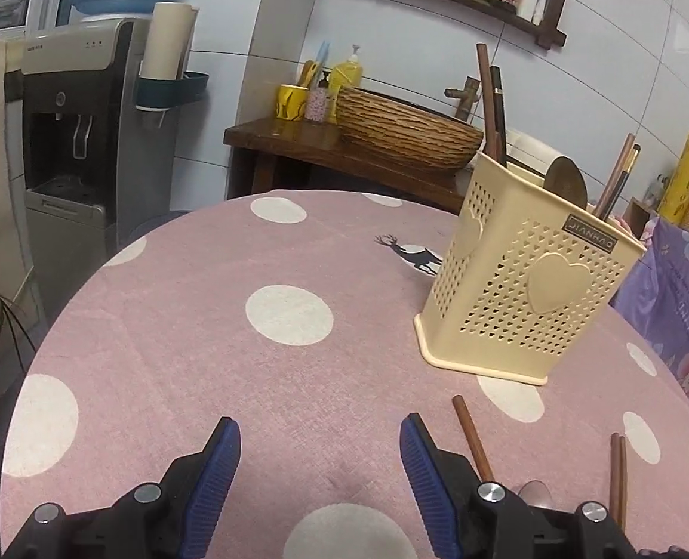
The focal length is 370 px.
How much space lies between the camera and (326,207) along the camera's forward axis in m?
0.48

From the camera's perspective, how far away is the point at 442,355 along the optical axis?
0.27 m

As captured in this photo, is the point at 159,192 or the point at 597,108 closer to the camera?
the point at 159,192

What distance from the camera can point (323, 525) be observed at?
0.15 m

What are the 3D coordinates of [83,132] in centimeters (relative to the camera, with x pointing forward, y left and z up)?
(58.2, 53.2, 33.3)

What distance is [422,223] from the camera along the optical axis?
20.67 inches

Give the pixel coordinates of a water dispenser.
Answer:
(81,126)

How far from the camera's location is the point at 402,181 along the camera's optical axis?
2.481ft

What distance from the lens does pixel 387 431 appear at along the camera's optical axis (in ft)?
0.68

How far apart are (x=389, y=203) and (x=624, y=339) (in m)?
0.43

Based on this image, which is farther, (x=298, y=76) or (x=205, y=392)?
(x=298, y=76)

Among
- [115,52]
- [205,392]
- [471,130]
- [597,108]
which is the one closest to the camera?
[205,392]

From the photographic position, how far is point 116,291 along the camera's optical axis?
0.799 ft

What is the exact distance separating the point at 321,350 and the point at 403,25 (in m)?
1.12

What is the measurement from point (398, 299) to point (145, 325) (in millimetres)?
217

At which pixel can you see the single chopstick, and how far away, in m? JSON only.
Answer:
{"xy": [472, 436], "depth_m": 0.214}

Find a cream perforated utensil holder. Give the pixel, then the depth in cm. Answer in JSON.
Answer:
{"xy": [523, 287], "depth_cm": 23.0}

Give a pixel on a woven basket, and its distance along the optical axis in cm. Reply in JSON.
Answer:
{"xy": [409, 132], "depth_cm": 73.6}

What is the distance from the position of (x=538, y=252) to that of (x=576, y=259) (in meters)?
0.03

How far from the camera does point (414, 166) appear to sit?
800 millimetres

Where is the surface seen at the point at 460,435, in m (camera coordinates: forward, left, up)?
(0.217, -0.078, -0.100)
